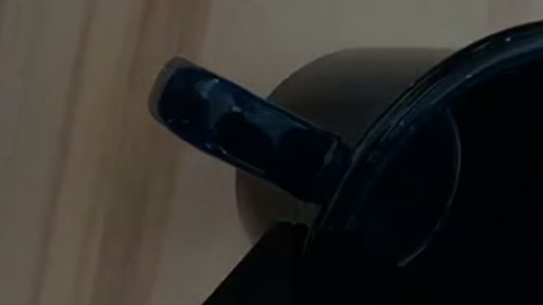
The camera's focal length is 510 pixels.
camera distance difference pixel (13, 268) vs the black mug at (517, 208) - 0.07 meters
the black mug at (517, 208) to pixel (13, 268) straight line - 0.19 meters
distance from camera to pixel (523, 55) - 0.09 meters
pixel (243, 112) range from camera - 0.10 meters
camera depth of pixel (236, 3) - 0.20 meters
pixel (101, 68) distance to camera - 0.21 meters
